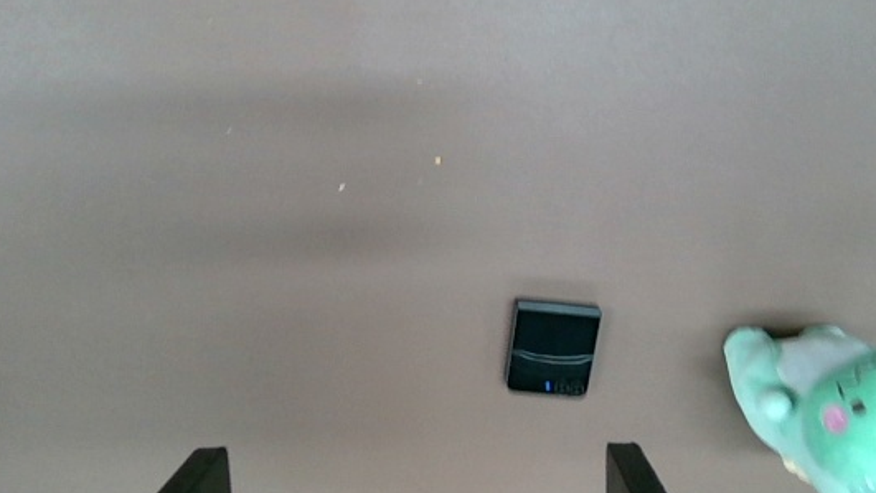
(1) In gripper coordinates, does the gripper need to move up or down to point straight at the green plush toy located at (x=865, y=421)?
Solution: down
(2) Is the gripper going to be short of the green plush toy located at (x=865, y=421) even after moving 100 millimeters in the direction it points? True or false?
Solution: true
